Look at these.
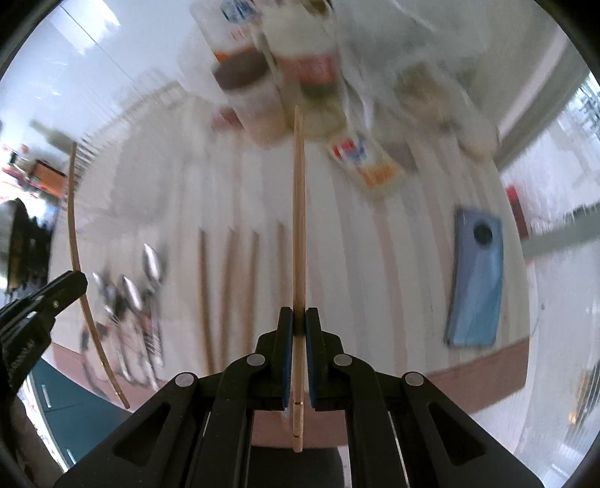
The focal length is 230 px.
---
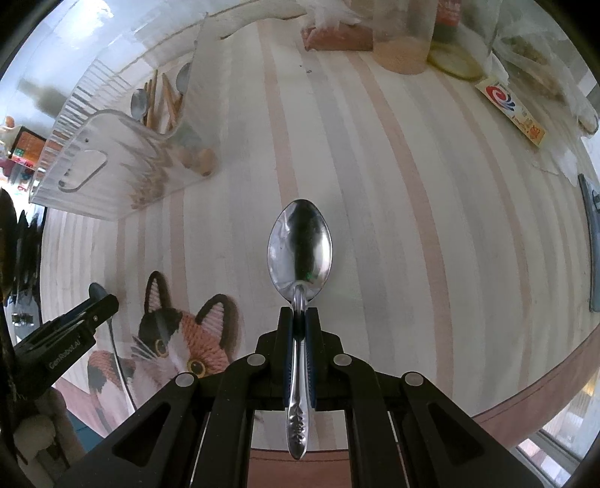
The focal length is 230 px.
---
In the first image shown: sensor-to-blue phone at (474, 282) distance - 21 centimeters
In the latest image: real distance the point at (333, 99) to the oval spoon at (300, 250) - 13 centimeters
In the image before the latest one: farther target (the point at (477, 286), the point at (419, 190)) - The point at (419, 190)
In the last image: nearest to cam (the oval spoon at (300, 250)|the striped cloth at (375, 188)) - The oval spoon
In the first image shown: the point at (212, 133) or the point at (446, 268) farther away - The point at (212, 133)
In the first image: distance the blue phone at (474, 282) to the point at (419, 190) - 12 centimeters
